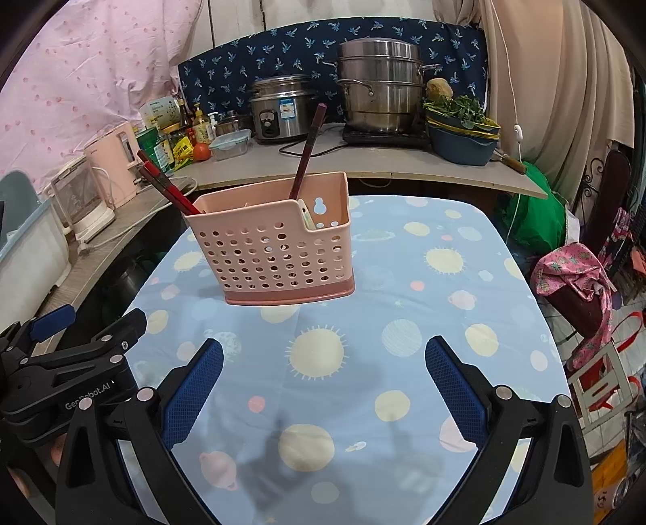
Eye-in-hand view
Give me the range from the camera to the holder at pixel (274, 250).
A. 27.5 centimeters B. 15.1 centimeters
A

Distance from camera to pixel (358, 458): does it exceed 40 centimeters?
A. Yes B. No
B

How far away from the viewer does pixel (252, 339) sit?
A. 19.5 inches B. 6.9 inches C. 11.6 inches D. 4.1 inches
C

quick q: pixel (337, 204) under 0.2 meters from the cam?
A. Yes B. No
B

